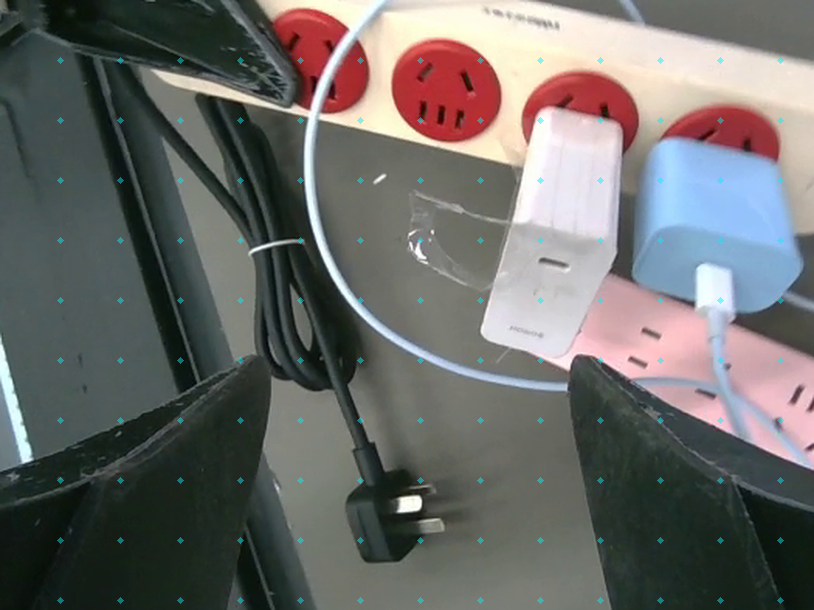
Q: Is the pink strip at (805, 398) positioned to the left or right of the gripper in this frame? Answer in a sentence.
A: Aligning the TCP with the pink strip at (805, 398) requires a shift to the right.
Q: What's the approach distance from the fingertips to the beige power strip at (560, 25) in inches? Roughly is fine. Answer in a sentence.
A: Measured along the approach axis, the fingertips are short of the beige power strip at (560, 25) by 4 inches.
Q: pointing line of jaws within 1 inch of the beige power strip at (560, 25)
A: no
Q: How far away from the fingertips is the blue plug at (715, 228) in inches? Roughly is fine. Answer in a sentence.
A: The separation between the fingertips and the blue plug at (715, 228) measures 3 inches.
